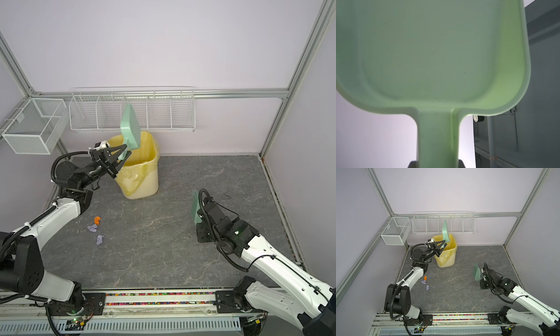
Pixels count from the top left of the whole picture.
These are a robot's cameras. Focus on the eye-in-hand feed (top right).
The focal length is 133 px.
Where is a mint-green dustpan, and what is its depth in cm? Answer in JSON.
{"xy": [425, 47], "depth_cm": 11.5}
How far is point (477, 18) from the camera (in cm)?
12.3
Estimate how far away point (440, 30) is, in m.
0.119
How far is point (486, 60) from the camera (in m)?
0.121
